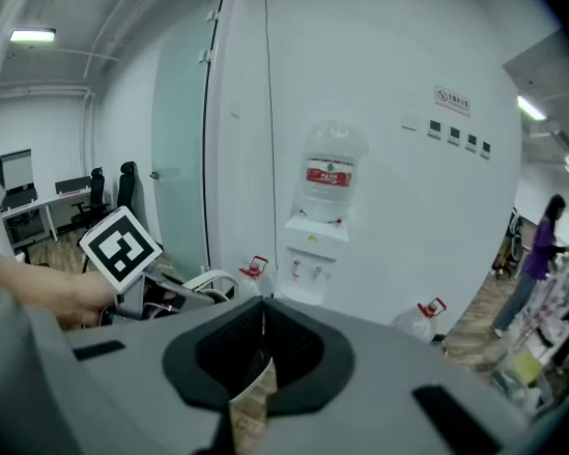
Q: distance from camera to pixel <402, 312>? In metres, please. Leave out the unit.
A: 0.905
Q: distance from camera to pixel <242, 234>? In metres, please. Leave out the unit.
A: 1.097
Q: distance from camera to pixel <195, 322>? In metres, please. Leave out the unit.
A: 0.066
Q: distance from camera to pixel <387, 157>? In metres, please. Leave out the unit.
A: 0.700
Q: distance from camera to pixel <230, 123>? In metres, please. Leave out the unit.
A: 0.766
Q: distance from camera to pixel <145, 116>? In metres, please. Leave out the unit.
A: 1.067
